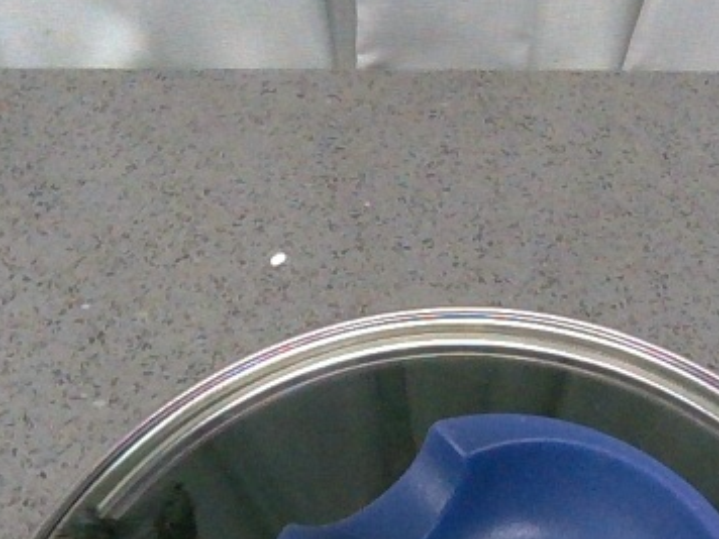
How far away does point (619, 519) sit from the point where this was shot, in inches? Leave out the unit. 3.6
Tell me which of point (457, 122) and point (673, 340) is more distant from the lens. point (457, 122)
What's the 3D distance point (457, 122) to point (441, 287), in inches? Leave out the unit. 3.7
